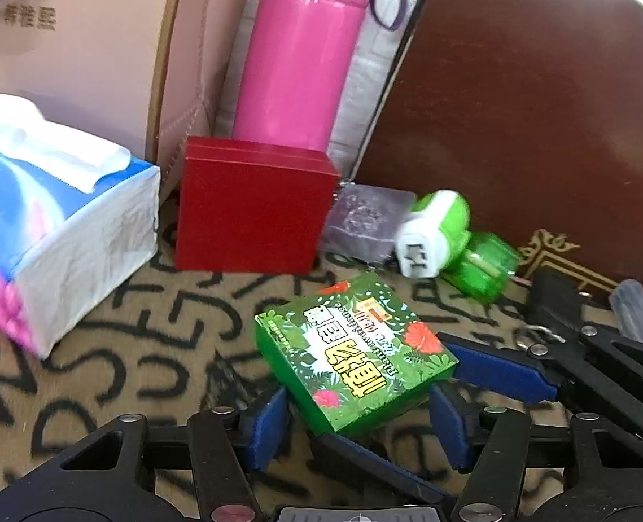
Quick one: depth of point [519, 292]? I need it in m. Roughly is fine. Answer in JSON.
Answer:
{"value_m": 0.30}
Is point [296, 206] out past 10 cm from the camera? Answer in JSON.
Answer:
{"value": true}
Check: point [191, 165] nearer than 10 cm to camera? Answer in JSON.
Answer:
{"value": false}
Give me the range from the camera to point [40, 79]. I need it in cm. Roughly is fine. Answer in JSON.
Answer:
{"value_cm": 19}
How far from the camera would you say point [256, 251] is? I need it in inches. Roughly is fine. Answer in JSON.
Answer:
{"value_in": 9}
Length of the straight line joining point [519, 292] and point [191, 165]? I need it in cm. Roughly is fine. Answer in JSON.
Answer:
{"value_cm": 25}
